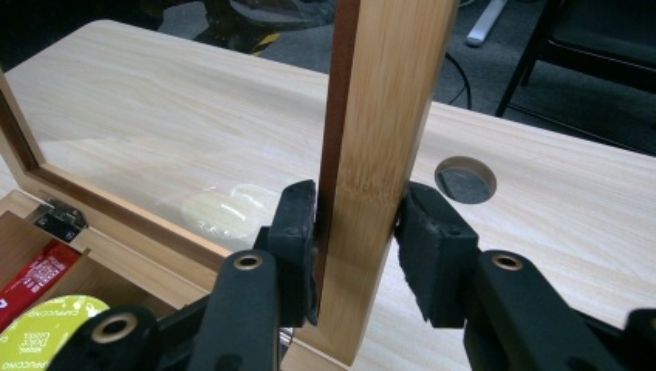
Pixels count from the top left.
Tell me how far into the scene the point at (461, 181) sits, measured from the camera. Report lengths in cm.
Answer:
28.5 cm.
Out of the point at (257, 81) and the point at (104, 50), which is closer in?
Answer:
The point at (257, 81).
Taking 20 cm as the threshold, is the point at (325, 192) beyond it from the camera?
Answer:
No.
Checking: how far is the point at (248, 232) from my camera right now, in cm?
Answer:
26.4 cm.
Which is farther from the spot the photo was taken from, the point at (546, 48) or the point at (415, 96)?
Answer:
The point at (546, 48).
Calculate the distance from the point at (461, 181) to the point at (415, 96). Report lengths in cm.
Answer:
24.2 cm.
